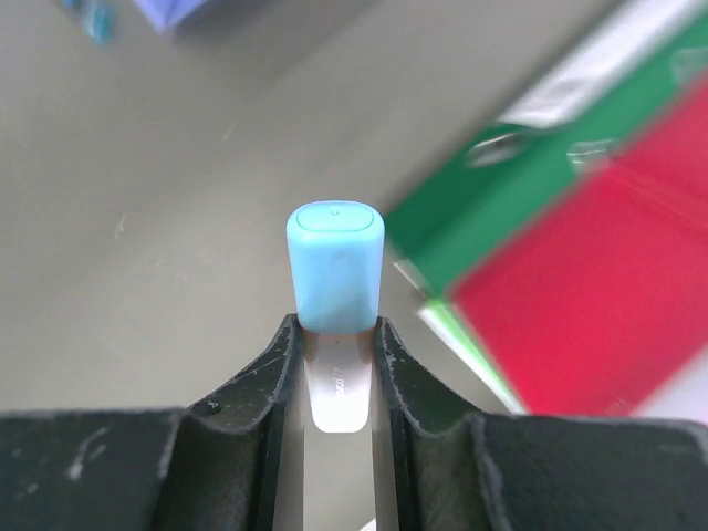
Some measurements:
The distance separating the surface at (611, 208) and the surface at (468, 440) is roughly eleven inches.
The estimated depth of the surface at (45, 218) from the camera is ten inches.
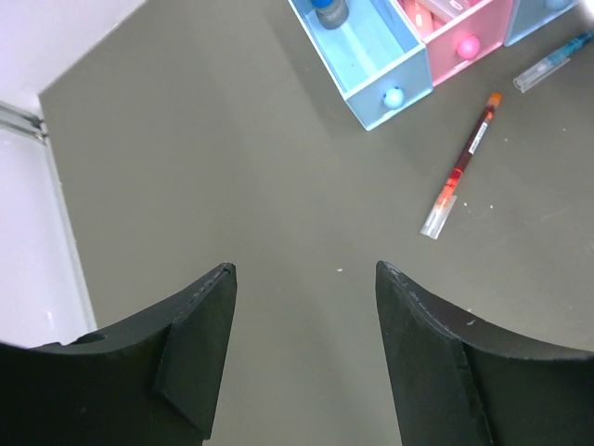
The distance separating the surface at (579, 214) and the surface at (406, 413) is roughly eleven inches.
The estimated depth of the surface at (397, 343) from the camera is four inches.
